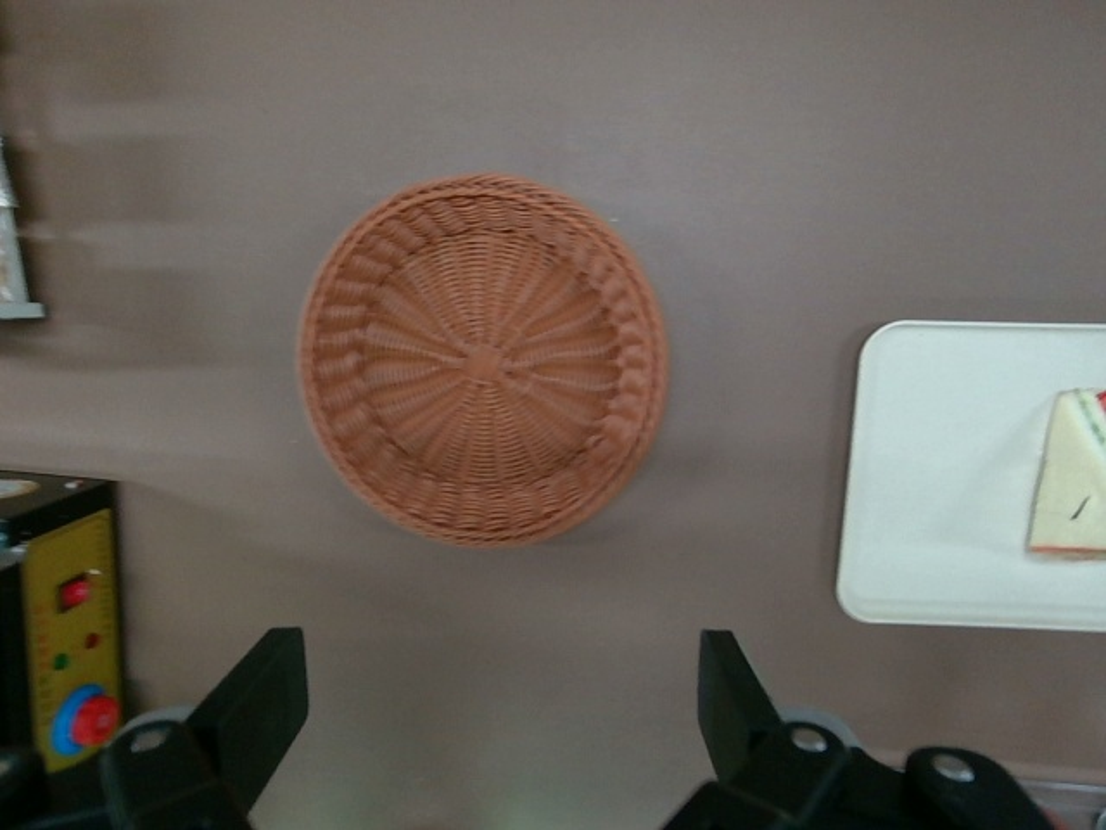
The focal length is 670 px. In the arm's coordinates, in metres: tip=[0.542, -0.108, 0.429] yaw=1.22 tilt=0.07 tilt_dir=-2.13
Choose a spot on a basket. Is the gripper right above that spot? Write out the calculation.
Basket: at (483, 357)
Where the gripper would land: (574, 412)
Offset right in the image ≈ -0.078 m
Offset up in the image ≈ 0.047 m
Image right, in the arm's axes = (cos(yaw), sin(yaw)) = (cos(1.22), sin(1.22)) = (0.344, 0.939)
Image up, in the arm's axes = (-sin(yaw), cos(yaw)) = (-0.939, 0.344)
Move = offset right · image right + offset up · image up = -0.078 · (0.344, 0.939) + 0.047 · (-0.939, 0.344) = (-0.071, -0.057) m
Target = tip + move = (0.542, -0.108) + (-0.071, -0.057) = (0.471, -0.165) m
Distance to move = √((-0.071)² + (-0.057)²) = 0.091 m
Lined up (within 0.02 m)? 0.091 ≥ 0.02, so no
